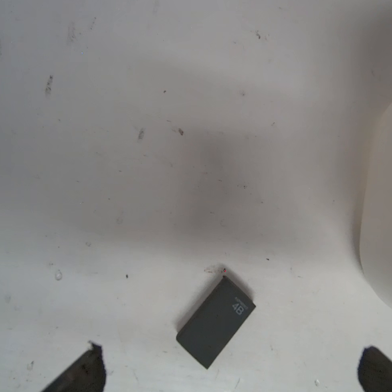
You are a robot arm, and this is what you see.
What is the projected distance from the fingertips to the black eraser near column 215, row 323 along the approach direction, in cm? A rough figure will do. 5 centimeters
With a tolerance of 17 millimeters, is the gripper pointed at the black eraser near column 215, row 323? No
